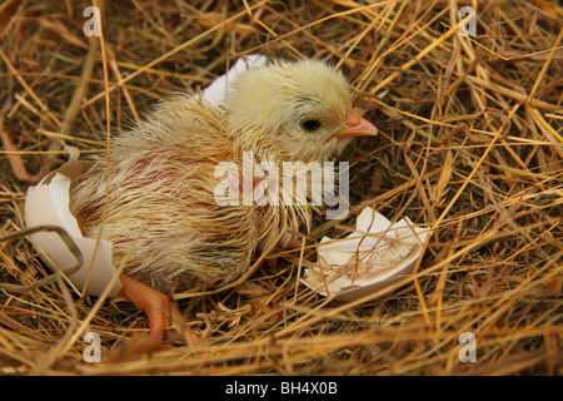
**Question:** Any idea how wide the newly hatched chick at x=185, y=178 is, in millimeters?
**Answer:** Best guess: 44 mm.

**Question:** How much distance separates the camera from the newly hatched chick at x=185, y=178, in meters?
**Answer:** 0.169 m from the camera.

